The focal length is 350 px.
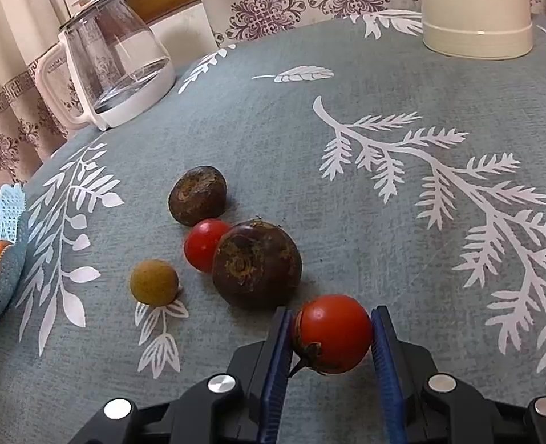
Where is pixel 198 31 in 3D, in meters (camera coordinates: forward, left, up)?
(0.620, 0.162, 0.376)

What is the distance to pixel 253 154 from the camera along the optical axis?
0.865 feet

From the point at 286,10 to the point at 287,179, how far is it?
1.500 ft

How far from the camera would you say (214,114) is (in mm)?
347

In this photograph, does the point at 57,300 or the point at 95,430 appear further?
the point at 57,300

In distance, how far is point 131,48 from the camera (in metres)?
0.457

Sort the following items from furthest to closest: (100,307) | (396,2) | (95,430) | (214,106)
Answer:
(396,2) → (214,106) → (100,307) → (95,430)

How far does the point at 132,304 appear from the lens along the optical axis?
201 millimetres

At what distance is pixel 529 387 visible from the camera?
9.1 cm

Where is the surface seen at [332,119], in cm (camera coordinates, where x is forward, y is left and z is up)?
(25.6, -4.4, 7.8)

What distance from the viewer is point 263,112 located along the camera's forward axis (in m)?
0.308

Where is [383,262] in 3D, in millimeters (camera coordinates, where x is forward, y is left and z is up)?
(155, -51, -19)

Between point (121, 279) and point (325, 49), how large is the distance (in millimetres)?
336

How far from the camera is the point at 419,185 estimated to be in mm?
180

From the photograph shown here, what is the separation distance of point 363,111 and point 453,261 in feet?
0.496

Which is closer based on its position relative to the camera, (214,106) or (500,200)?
(500,200)

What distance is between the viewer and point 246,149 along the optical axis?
27.3cm

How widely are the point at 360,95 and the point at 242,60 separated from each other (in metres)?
0.250

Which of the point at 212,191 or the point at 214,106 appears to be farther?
the point at 214,106

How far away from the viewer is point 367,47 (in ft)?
1.166

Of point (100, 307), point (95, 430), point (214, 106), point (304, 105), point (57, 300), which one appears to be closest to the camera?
point (95, 430)

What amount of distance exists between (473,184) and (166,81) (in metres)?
0.474

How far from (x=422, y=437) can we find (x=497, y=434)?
0.057ft
